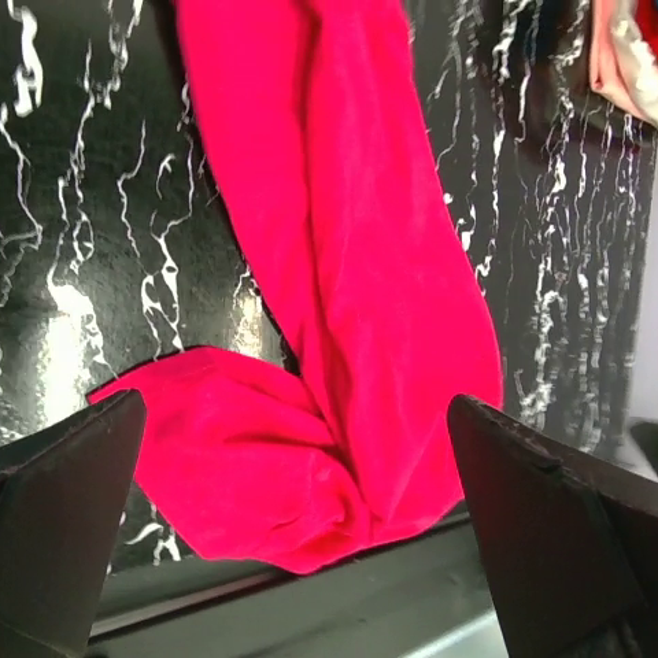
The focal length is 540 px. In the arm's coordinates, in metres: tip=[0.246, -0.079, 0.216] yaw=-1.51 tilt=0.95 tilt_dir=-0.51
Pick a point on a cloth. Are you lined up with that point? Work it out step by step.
Cloth: pixel (289, 472)
Spot straight below the gripper: (84, 332)
Gap right in the image ≈ 0.133 m
Gap up in the image ≈ -0.107 m
Image right, in the arm's axes = (cos(yaw), sin(yaw)) = (cos(-1.51), sin(-1.51)) = (0.061, -0.998)
Image up, in the arm's axes = (-sin(yaw), cos(yaw)) = (0.998, 0.061)
Move = gap right × image right + gap up × image up = 0.133 × (0.061, -0.998) + (-0.107) × (0.998, 0.061) = (-0.099, -0.139) m
New position = tip + move = (0.246, -0.079) + (-0.099, -0.139) = (0.147, -0.218) m
Distance to move = √((-0.099)² + (-0.139)²) = 0.171 m
Lined up (within 0.02 m)? 0.171 ≥ 0.02, so no
